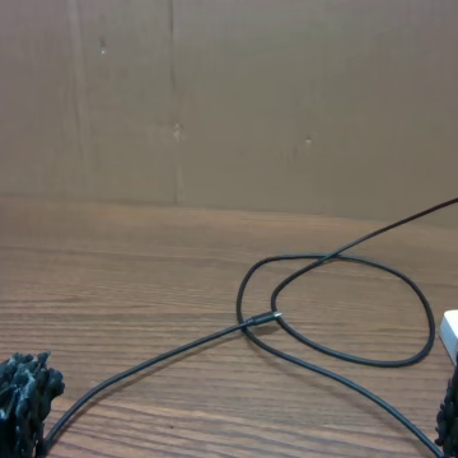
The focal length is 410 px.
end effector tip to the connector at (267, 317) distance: 0.299m
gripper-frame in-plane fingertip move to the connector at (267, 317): 0.014m right, 0.167m down
